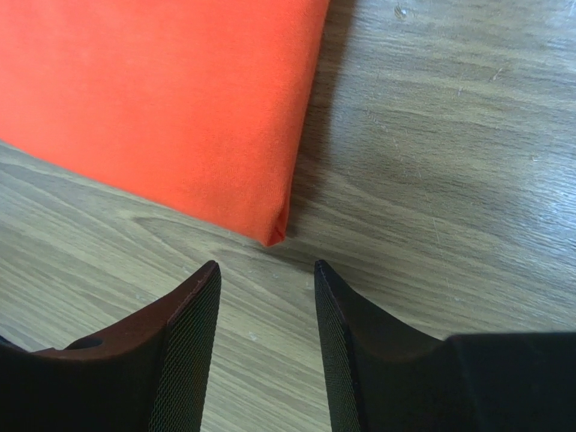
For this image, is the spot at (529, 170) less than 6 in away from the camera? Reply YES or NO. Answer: YES
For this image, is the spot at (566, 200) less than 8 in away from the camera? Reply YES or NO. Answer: YES
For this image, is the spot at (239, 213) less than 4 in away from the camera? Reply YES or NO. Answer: NO
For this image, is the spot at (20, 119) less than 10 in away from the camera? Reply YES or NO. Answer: YES
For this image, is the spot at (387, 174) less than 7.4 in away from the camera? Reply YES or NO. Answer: YES
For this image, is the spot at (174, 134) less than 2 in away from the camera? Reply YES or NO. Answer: NO
